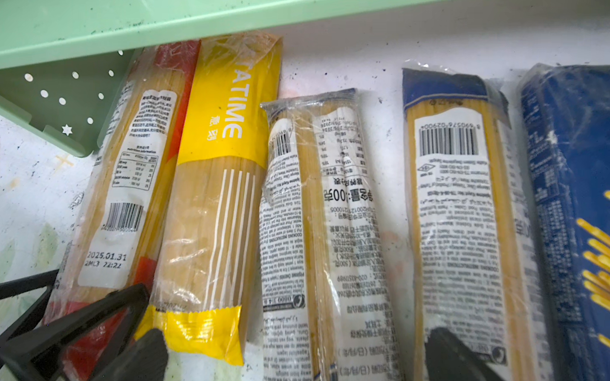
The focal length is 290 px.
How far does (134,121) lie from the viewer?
0.247m

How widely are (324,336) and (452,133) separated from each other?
0.132 metres

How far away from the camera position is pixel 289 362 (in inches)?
6.04

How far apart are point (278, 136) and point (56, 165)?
0.265 metres

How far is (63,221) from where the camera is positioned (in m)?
0.270

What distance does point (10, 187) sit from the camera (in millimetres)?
305

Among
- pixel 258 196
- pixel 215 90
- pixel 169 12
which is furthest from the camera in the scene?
pixel 215 90

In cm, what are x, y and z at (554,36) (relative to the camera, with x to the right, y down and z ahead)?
(19.4, -11.3, 22.7)

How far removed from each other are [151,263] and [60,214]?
145mm

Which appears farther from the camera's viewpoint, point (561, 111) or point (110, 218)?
point (110, 218)

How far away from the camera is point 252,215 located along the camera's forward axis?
0.200m

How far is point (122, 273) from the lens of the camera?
200 millimetres

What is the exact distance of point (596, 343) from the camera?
0.131 metres

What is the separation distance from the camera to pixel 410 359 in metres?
0.170

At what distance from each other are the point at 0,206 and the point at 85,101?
143 millimetres

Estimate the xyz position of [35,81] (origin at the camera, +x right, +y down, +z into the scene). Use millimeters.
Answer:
(-236, -90, 241)

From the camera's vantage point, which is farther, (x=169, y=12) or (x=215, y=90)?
(x=215, y=90)

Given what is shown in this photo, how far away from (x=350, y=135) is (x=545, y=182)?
11.5cm

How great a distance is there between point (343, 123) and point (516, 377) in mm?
158

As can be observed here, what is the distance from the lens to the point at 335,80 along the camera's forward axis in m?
0.259

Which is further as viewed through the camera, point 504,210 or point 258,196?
point 258,196

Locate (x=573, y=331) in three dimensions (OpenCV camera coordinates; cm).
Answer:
(12.5, 6.1, 13.9)

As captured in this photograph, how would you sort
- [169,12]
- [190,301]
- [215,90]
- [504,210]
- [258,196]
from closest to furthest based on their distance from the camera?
[169,12] → [504,210] → [190,301] → [258,196] → [215,90]
